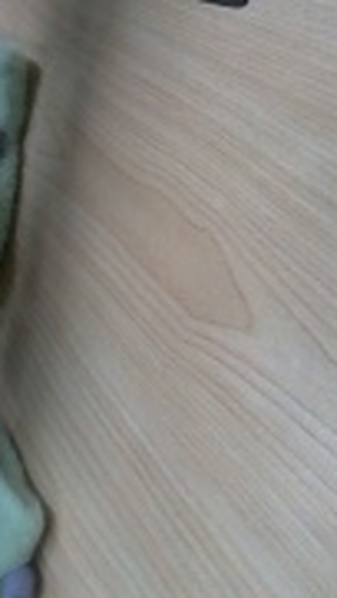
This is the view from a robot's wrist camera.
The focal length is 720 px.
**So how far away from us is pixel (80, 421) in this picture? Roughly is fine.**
approximately 10 inches

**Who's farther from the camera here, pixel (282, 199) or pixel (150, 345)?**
pixel (150, 345)

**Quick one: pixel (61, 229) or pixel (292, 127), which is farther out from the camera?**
pixel (61, 229)

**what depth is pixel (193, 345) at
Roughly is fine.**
approximately 8 inches

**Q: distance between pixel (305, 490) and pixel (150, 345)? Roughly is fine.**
approximately 3 inches

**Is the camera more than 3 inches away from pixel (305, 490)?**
yep

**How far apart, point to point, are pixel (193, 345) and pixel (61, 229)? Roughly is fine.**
approximately 4 inches

